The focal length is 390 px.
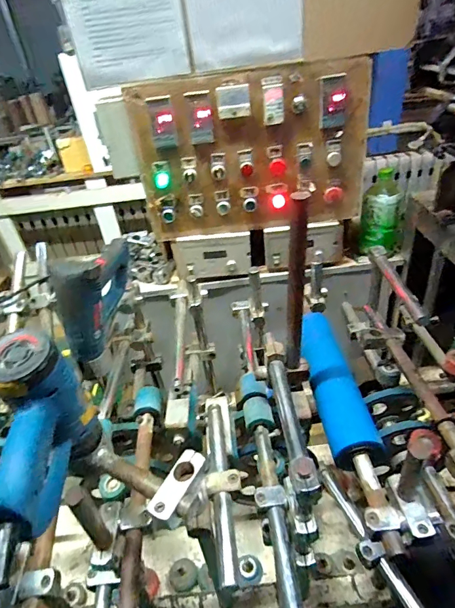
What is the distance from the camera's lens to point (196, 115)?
795 mm

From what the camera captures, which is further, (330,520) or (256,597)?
(330,520)

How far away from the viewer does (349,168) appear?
2.807 ft

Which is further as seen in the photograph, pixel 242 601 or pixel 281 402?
pixel 242 601

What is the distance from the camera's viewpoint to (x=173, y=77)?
758 millimetres

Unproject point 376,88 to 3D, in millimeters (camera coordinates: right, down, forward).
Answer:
(347, -501, 908)

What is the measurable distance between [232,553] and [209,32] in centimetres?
85.4

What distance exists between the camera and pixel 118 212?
217.2 cm

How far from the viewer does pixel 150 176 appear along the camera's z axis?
0.860 meters

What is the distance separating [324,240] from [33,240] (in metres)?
1.925

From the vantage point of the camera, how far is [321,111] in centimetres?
79.7

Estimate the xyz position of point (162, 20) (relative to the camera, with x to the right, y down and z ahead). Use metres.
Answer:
(-0.118, -0.519, 0.716)

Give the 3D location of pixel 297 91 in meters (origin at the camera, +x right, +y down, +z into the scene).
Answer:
(0.141, -0.423, 0.779)

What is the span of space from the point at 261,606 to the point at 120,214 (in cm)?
193.2

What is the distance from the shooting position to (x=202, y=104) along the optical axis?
0.785 meters

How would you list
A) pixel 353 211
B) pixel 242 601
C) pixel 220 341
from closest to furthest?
pixel 242 601
pixel 353 211
pixel 220 341

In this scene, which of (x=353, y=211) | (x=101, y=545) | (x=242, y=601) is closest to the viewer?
(x=101, y=545)

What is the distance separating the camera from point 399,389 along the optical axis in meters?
0.799

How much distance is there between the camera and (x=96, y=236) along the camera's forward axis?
240.1 centimetres

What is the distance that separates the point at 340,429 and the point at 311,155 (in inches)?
22.08

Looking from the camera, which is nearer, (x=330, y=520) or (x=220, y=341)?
(x=330, y=520)

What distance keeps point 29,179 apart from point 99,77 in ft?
4.887

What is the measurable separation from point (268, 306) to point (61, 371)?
1.894 feet
